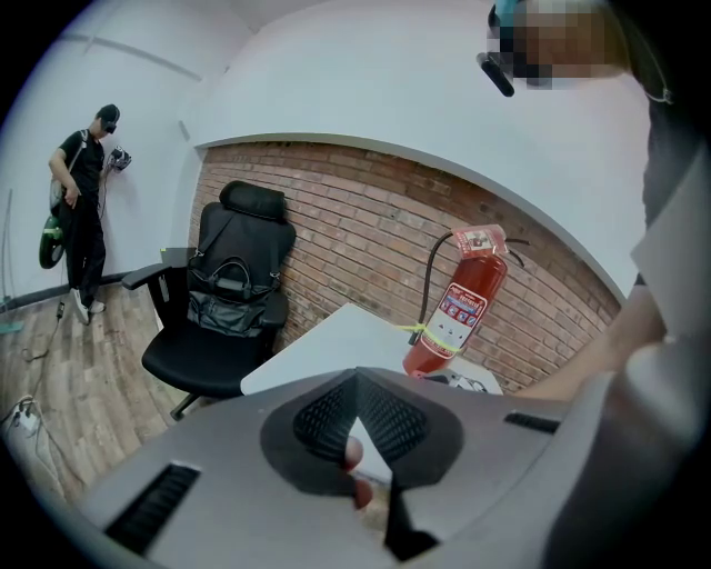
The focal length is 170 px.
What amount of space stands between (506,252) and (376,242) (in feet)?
1.653

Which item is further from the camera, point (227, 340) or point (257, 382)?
point (227, 340)

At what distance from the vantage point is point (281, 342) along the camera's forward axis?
1050 mm

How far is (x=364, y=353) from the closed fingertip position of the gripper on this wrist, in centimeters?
42.9

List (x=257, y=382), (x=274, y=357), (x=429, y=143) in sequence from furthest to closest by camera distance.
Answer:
(x=429, y=143)
(x=274, y=357)
(x=257, y=382)

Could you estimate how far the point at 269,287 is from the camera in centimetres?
81.3

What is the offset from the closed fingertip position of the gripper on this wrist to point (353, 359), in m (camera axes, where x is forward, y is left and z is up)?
(0.356, 0.010, -0.161)

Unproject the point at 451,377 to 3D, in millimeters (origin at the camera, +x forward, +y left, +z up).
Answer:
(342, -234, -220)

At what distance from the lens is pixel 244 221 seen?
0.770 m

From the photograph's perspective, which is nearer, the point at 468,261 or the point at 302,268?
the point at 468,261

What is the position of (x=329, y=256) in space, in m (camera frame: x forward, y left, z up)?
(0.820, 0.124, 0.150)

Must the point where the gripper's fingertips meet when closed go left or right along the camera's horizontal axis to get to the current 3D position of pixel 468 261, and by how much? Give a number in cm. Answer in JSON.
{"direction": "right", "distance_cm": 28.4}

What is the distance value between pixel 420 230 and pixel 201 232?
3.539ft

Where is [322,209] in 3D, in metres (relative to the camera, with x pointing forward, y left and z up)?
(0.789, 0.159, 0.386)

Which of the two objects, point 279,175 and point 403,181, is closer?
point 403,181

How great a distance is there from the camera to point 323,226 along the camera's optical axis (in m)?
0.802

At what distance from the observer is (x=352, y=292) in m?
0.812

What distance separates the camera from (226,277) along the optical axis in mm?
728

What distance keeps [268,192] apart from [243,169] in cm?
48.6

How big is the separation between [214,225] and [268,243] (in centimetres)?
31.4

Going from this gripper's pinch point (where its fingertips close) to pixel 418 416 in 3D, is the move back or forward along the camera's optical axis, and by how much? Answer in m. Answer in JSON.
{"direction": "back", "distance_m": 0.052}

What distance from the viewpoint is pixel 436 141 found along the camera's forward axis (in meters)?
0.449

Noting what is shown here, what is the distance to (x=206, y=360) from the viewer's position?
50.7 cm

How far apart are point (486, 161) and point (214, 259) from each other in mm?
1232

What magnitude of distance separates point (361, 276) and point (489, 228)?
54.2 centimetres

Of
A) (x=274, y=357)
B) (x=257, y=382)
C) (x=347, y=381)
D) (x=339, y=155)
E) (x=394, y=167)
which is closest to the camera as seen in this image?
(x=347, y=381)

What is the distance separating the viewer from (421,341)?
0.466 meters
